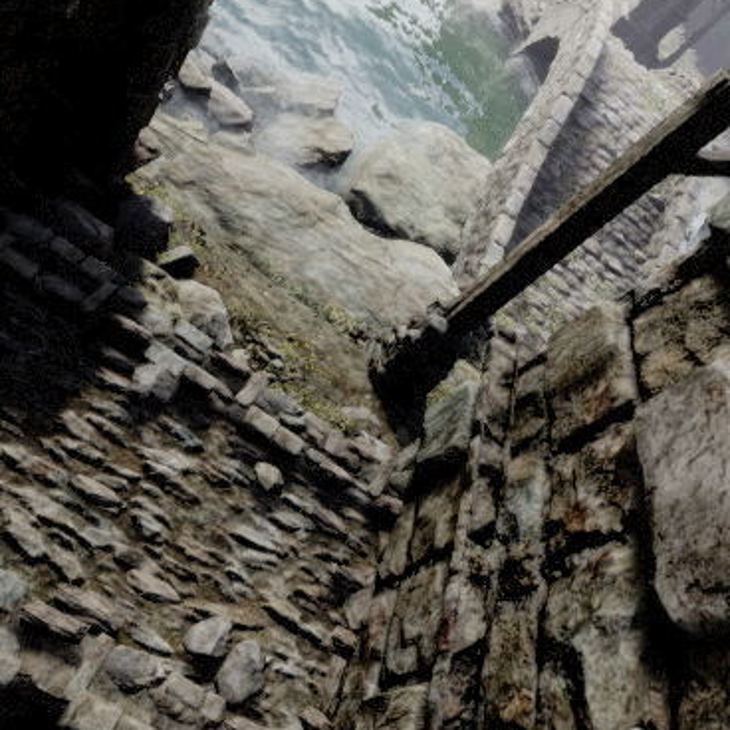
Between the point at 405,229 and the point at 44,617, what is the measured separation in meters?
8.33

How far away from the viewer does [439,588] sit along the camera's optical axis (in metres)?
3.71

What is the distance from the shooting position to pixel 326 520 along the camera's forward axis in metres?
4.39

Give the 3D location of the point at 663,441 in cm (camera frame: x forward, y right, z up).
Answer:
(265, 126, -31)

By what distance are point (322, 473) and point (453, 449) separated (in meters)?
0.90

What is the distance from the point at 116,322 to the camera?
407 centimetres

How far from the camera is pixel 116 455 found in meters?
3.95

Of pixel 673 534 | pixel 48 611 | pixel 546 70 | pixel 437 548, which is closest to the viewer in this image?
pixel 673 534

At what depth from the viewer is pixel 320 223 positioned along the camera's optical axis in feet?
29.1

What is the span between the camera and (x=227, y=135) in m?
9.42

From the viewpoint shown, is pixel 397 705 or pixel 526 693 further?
pixel 397 705

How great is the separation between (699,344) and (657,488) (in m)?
0.75

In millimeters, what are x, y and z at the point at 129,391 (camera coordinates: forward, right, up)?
(4089, -1401, -119)

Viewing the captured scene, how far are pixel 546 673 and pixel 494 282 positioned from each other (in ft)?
13.0

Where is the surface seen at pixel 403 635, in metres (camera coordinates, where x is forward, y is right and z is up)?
(3.78, 0.24, -1.44)

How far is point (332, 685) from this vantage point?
4.00 m

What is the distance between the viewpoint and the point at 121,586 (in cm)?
369

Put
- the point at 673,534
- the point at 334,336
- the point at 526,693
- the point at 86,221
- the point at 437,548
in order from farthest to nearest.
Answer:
the point at 334,336, the point at 86,221, the point at 437,548, the point at 526,693, the point at 673,534

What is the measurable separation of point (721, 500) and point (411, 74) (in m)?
17.6

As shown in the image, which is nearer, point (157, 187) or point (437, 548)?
point (437, 548)

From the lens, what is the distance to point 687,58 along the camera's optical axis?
1358 inches

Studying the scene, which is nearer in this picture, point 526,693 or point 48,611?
point 526,693

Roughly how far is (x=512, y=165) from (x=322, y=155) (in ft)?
14.9
